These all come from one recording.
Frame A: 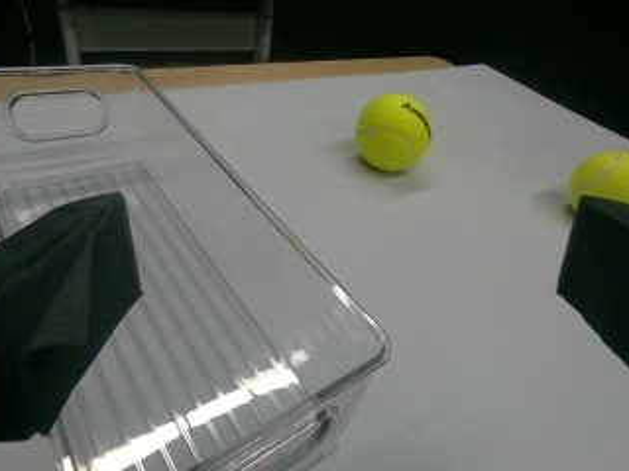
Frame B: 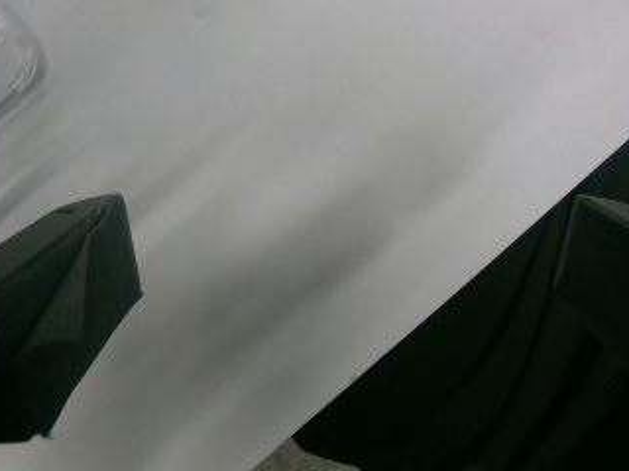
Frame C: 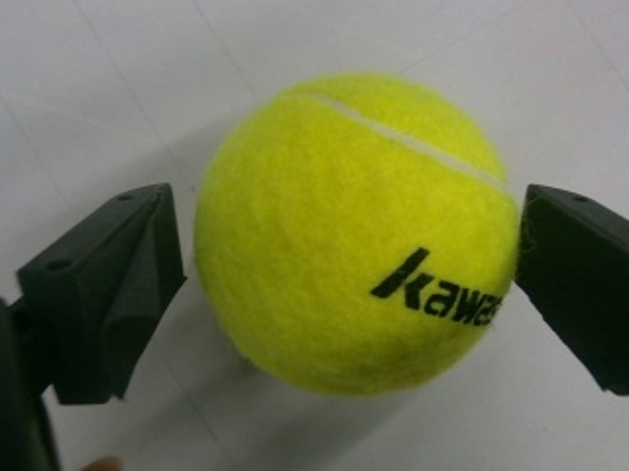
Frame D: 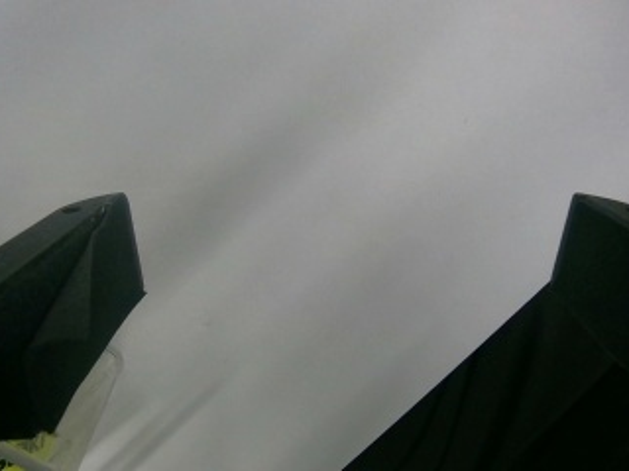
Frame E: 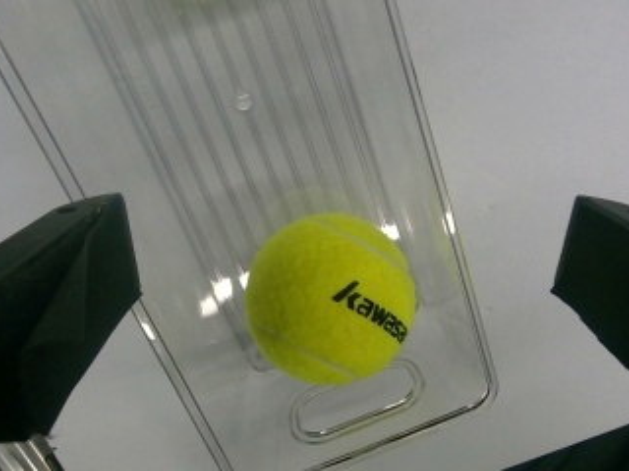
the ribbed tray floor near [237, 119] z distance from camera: 182 mm
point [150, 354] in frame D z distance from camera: 193 mm
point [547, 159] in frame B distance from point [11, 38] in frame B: 154 mm
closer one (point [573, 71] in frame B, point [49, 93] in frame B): point [49, 93] in frame B
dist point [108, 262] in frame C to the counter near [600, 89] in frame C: 171 mm
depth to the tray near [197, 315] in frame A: 230 mm
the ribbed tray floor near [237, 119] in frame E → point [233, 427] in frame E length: 157 mm
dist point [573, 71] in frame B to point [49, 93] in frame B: 150 mm
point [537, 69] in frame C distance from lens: 148 mm
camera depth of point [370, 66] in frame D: 181 mm
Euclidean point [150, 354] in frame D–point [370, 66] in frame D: 160 mm
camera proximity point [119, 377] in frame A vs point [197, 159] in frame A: point [119, 377] in frame A
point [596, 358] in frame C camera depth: 75 mm
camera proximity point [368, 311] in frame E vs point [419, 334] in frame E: point [368, 311] in frame E
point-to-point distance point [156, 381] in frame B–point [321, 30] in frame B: 112 mm
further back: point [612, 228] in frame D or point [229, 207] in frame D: point [229, 207] in frame D
